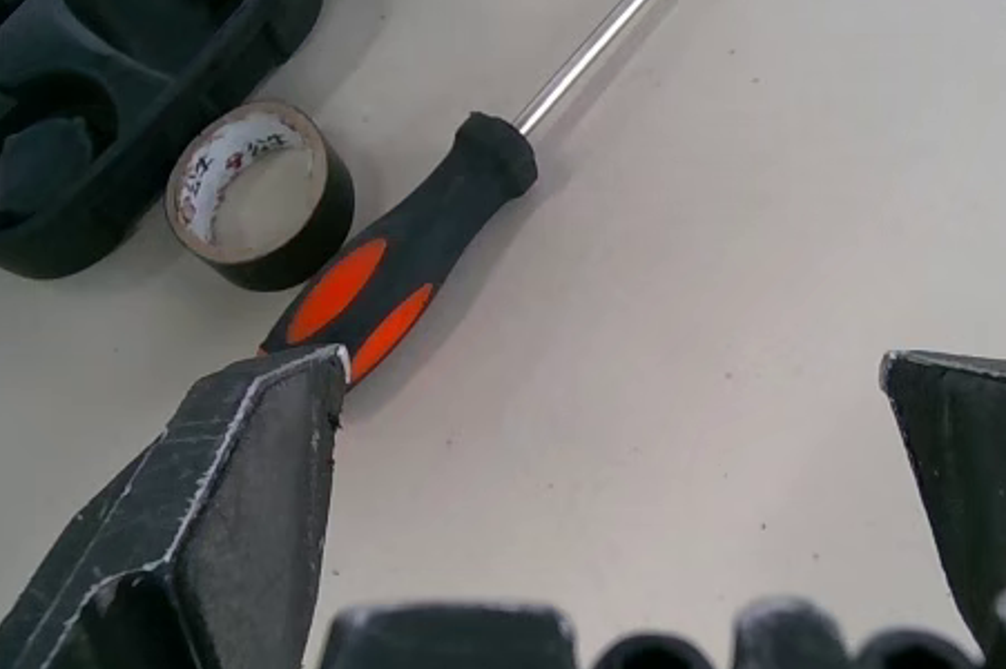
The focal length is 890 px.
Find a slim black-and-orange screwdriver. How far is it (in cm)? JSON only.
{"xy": [375, 288], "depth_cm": 21.4}
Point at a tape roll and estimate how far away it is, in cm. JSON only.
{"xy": [262, 192], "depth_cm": 25.0}
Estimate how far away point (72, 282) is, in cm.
26.2
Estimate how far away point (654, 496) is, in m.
0.209
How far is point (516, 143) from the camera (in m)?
0.228
